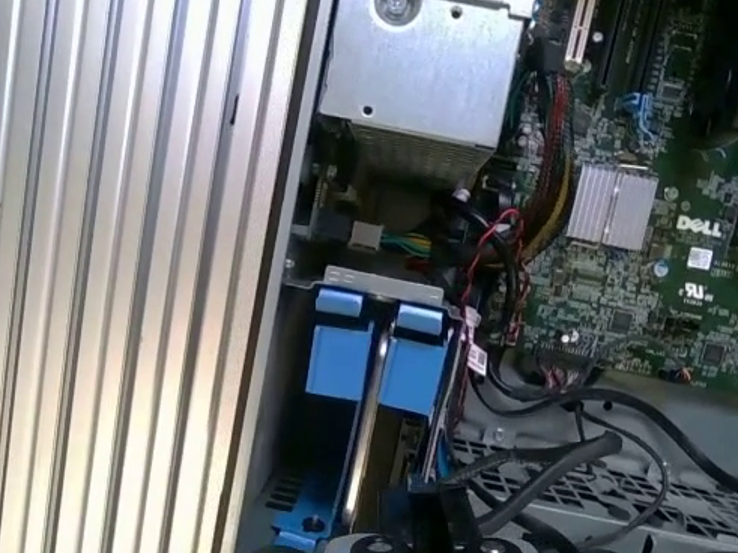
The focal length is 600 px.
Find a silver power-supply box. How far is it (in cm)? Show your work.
Position in the image: (427, 32)
Edges: (330, 46), (513, 76)
Size in the image = sqrt((513 - 330)^2 + (76 - 46)^2) = 185 px
Actual size: about 6.3 cm
Distance from the camera = focal length * actual size / size in the image = 600 * 6.3 / 185 = 20.4 cm
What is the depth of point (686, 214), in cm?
34.7
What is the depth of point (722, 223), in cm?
34.7
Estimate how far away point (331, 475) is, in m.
0.33
